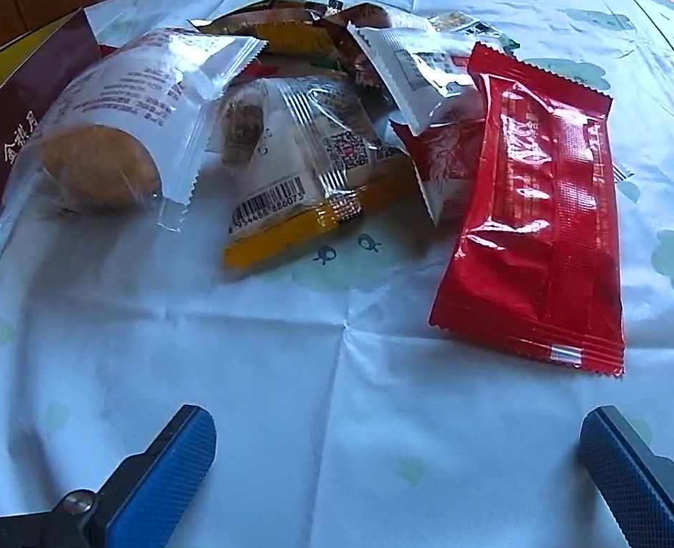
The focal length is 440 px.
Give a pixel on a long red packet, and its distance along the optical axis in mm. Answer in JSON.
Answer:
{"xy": [544, 210], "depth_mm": 122}

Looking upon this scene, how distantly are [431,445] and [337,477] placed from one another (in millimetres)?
26

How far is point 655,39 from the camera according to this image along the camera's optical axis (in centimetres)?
23.8

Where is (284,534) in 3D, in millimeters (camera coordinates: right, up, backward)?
(-16, -67, -99)

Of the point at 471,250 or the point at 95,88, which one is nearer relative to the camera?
the point at 471,250

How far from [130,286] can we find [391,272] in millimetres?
98

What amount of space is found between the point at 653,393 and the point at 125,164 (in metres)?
0.199

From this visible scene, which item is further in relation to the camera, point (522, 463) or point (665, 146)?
point (665, 146)

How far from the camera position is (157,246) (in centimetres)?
16.5

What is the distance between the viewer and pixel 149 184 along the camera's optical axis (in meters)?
0.167

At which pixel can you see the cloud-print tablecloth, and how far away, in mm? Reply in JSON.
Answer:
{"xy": [400, 388], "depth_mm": 118}

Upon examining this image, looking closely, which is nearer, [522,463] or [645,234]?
[522,463]

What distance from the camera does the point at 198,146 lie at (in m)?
0.149

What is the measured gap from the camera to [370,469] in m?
0.106

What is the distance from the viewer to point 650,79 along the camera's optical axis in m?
0.203

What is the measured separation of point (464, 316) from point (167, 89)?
13.1 centimetres

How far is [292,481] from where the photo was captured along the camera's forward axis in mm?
107

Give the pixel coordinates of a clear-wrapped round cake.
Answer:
(115, 138)

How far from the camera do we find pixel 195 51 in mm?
159

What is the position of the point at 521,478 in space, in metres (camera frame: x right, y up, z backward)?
(0.046, -0.054, -0.098)
